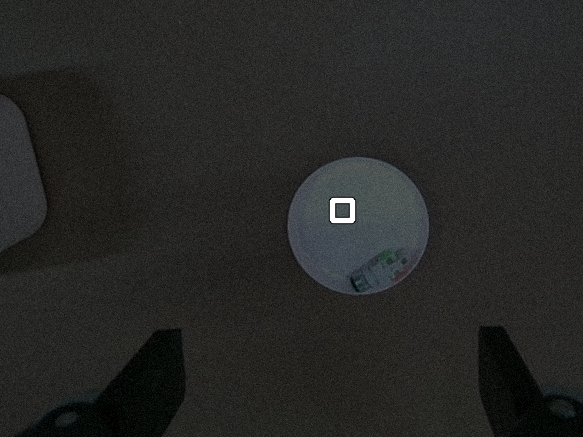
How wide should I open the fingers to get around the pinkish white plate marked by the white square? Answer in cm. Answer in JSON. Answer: {"estimate_cm": 18.2}
